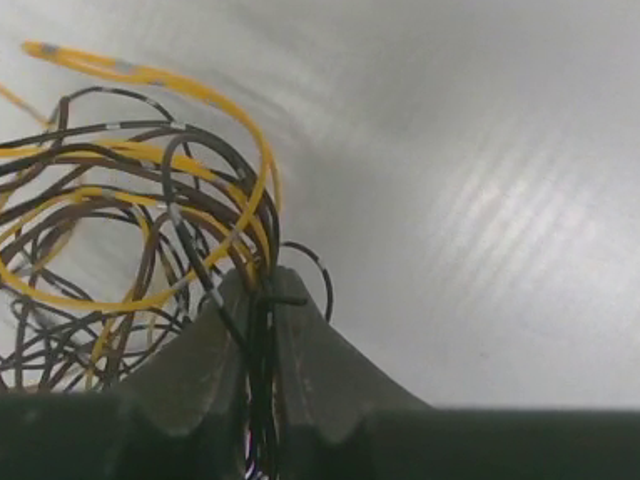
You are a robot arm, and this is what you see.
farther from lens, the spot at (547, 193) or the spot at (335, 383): spot at (547, 193)
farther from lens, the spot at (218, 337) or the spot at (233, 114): spot at (233, 114)
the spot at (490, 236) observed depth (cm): 18.8
